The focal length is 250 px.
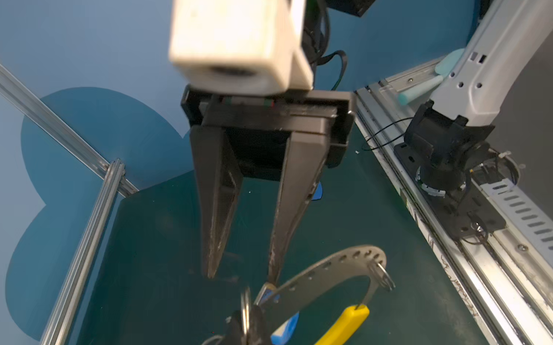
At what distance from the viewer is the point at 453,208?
43.1cm

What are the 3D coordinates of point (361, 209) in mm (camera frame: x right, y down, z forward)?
(155, 67, 486)

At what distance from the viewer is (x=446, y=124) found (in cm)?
37.3

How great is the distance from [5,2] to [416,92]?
84.3 centimetres

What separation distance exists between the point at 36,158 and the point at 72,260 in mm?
234

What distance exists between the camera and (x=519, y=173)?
0.448 meters

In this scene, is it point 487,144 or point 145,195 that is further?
point 145,195

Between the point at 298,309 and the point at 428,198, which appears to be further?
the point at 428,198

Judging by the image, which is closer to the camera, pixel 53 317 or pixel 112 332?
pixel 53 317

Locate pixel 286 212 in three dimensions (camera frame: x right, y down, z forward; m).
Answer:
(0.005, 0.021, 0.135)

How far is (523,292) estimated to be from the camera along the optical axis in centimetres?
36.0

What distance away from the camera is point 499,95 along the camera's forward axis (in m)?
0.343

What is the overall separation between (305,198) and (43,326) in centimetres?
61.4

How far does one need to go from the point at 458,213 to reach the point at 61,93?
32.33 inches

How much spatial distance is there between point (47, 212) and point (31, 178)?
78mm

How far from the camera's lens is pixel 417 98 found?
61.2cm

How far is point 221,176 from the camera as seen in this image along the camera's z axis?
0.477 ft

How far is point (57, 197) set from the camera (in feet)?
1.703

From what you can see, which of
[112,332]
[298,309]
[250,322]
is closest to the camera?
[250,322]

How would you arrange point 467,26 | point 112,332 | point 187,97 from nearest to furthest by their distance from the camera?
1. point 187,97
2. point 112,332
3. point 467,26

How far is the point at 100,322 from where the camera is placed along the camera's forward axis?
0.484 meters

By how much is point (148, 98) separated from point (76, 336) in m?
0.521

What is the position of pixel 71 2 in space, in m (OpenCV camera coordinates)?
(-0.384, -0.296, 0.422)
